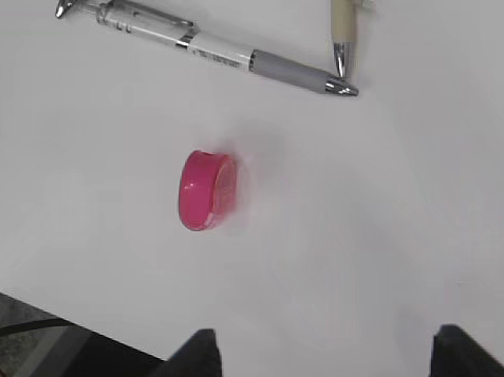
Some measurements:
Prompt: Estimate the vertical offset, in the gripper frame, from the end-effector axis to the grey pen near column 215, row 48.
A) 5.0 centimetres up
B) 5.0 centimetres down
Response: A

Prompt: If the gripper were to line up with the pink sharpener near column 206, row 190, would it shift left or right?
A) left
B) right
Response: A

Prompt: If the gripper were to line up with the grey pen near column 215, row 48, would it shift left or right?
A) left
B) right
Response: A

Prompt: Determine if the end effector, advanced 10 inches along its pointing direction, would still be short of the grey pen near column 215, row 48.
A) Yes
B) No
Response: B

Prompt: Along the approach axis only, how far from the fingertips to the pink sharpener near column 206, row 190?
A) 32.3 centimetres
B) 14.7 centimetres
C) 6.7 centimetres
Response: B

